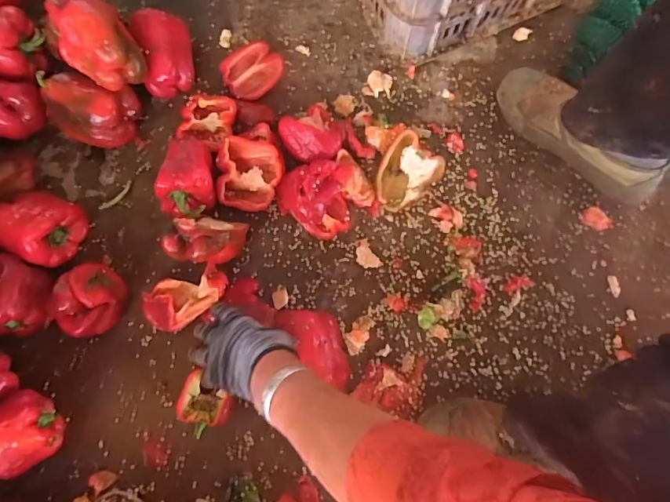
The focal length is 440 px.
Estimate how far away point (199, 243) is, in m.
0.54
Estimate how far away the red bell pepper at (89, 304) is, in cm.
58.7
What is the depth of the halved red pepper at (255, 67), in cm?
66.1
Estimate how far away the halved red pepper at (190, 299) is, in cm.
60.2
